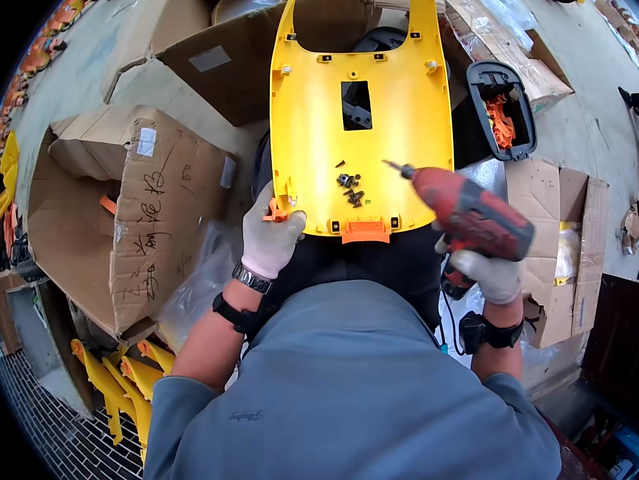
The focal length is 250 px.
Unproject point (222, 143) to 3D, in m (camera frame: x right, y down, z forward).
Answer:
(-0.378, -0.366, 0.838)

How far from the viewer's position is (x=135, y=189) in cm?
38.9

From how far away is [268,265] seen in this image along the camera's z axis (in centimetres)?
32.3

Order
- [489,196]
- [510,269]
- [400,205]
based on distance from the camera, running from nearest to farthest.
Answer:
1. [489,196]
2. [510,269]
3. [400,205]

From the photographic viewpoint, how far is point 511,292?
22.0 cm

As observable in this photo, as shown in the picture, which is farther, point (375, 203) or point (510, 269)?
point (375, 203)

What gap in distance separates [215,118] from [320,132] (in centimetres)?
67.9

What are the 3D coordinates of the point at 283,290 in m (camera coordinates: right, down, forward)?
(-0.061, 0.083, 0.403)

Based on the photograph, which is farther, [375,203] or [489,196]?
[375,203]

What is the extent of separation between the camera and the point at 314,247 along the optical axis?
0.42 meters

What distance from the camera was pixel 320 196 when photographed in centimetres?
38.6

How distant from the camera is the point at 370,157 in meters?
0.39

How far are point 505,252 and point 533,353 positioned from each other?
823 mm

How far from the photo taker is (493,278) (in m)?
0.22

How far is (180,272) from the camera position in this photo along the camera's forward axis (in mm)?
590

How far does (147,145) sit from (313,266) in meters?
0.42

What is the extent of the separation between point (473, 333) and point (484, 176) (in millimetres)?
751

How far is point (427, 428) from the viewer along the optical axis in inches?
5.24

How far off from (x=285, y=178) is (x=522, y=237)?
31.9cm

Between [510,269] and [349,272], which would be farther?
[349,272]

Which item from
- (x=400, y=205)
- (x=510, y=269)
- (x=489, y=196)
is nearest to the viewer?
(x=489, y=196)

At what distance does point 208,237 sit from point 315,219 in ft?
1.45

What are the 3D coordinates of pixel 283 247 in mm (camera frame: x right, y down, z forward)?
(-48, 9, 324)
